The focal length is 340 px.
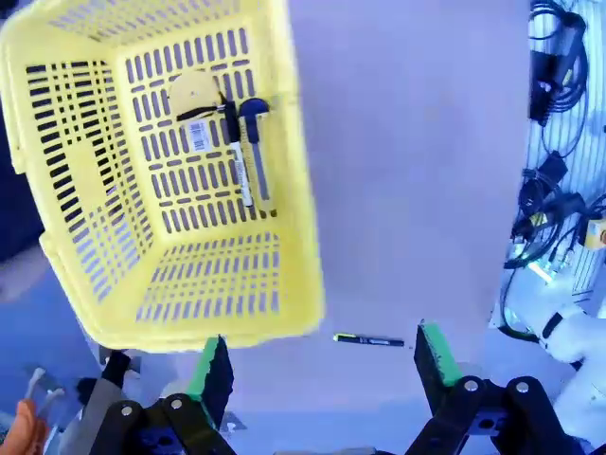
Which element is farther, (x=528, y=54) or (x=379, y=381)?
(x=379, y=381)

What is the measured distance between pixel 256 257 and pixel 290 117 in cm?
22.1

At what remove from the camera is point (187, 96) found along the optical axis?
0.373 metres

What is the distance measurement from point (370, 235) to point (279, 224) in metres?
0.132

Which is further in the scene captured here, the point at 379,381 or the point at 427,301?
the point at 379,381

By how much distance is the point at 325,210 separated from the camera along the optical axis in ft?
1.532

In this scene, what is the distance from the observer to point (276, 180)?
440mm

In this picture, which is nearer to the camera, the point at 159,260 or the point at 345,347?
the point at 159,260

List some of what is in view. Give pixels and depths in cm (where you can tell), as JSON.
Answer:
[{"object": "basket", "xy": [284, 218]}, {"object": "white marker", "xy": [239, 171], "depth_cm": 42.6}, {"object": "utility knife", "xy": [258, 152], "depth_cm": 42.2}, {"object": "tape measure", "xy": [193, 93], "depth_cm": 37.3}]

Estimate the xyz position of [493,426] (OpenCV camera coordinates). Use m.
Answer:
(0.063, 0.064, 0.087)

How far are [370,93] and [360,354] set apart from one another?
438 millimetres

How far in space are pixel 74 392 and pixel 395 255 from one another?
2.587 metres

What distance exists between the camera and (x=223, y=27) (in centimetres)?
35.0

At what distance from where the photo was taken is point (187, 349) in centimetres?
32.0

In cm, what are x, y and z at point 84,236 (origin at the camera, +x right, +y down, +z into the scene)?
(-23.5, 0.6, 31.9)

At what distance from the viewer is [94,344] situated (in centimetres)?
169.3

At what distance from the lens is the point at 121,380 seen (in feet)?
5.236

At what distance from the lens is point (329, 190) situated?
0.454 metres
